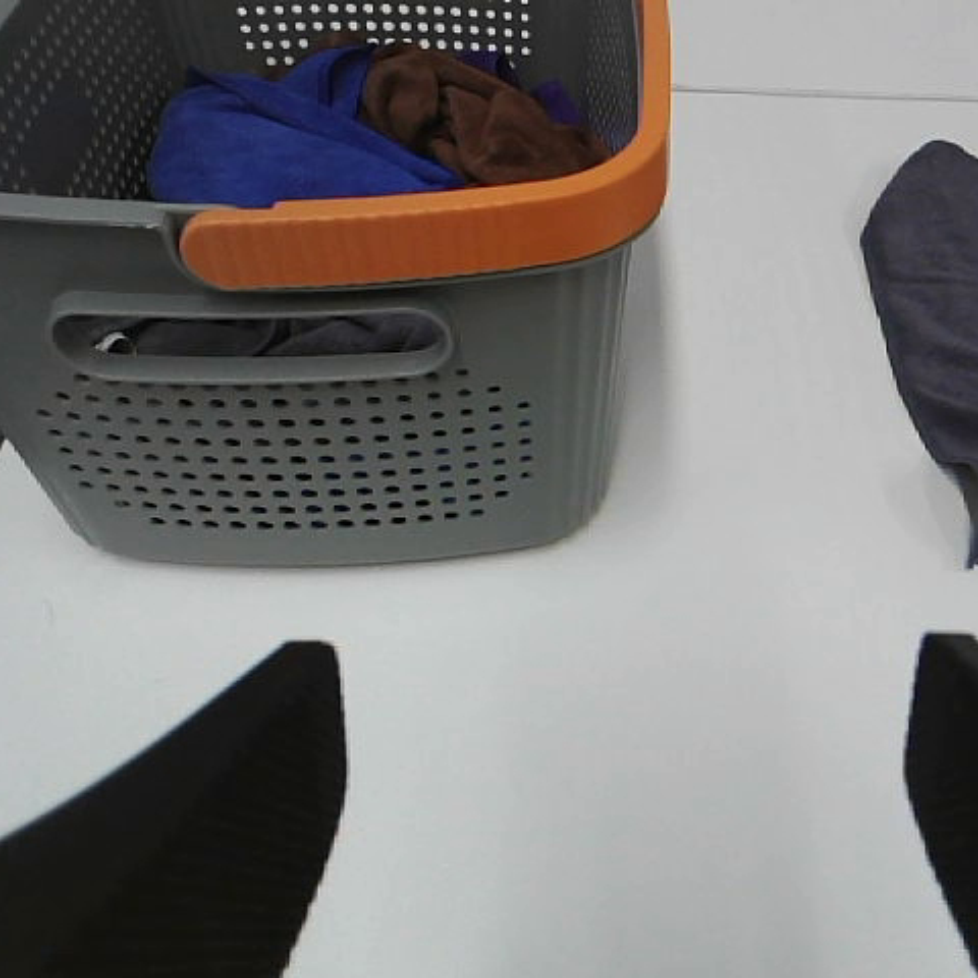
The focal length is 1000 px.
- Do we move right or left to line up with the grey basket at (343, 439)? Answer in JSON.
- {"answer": "left"}
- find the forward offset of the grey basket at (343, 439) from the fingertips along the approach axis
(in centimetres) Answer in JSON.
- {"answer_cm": 23.5}
